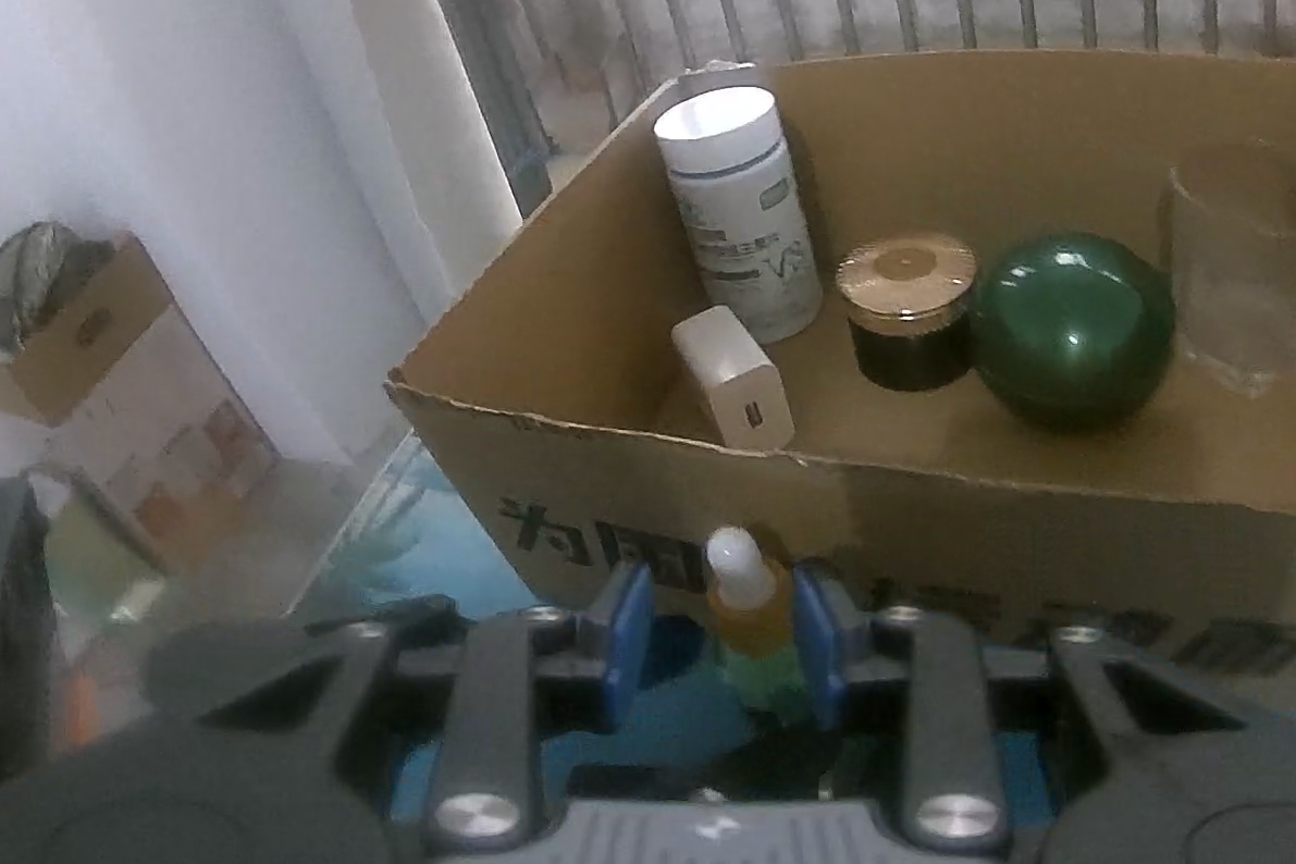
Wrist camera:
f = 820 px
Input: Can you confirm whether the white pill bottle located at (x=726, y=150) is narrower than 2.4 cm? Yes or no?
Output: no
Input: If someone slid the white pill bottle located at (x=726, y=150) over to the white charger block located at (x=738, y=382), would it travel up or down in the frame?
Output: down
